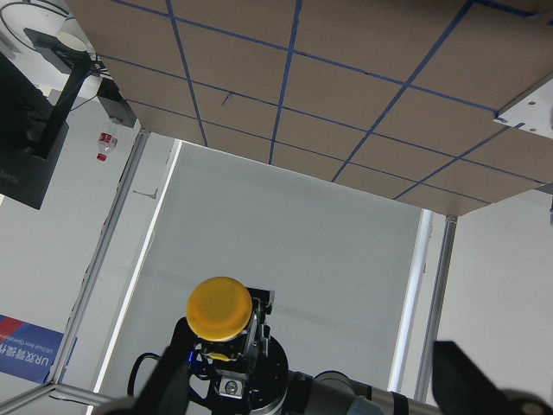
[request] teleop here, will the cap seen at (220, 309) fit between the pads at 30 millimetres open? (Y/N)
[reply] N
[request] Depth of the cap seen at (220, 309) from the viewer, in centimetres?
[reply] It's roughly 32 centimetres from the lens.
